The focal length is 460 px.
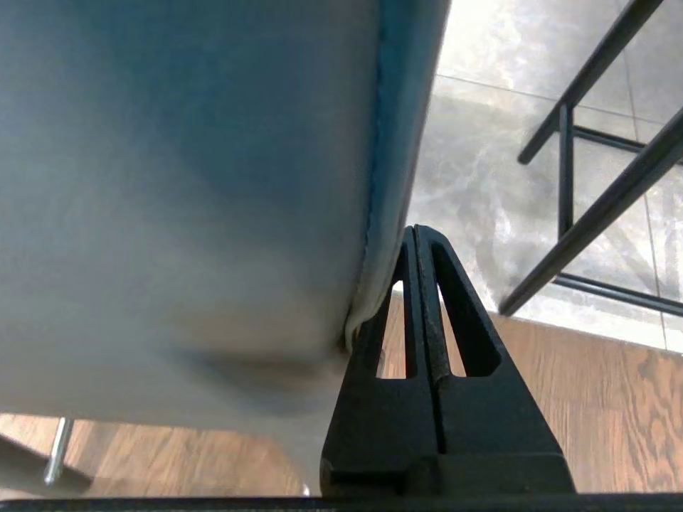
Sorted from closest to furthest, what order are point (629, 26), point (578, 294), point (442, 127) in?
point (629, 26), point (578, 294), point (442, 127)

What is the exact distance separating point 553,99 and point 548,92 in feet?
0.09

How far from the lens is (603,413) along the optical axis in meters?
0.73

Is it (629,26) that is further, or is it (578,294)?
(578,294)

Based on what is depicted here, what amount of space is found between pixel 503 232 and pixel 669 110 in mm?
643

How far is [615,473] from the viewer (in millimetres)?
684

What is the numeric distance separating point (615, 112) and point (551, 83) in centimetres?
17.4

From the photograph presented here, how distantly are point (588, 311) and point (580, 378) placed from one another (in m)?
0.13

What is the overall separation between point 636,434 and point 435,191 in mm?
568

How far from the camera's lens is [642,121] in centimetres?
108.0

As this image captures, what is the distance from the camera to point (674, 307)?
0.68 meters

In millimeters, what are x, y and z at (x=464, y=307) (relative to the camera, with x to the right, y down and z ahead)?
(28, 12, 101)

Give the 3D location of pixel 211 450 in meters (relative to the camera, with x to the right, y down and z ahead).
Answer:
(-0.193, 0.291, 0.697)

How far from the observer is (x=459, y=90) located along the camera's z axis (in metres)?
1.10

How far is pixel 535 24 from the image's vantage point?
1252 mm

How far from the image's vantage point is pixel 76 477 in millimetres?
645

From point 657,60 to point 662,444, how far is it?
41.41 inches

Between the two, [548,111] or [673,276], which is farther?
[548,111]

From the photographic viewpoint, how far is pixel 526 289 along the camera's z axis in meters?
0.74

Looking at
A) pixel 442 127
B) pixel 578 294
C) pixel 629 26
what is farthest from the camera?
pixel 442 127

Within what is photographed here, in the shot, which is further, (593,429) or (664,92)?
(664,92)

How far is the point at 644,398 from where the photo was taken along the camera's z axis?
0.74 meters

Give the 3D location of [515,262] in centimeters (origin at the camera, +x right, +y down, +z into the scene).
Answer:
(33.9, 1.1, 86.7)
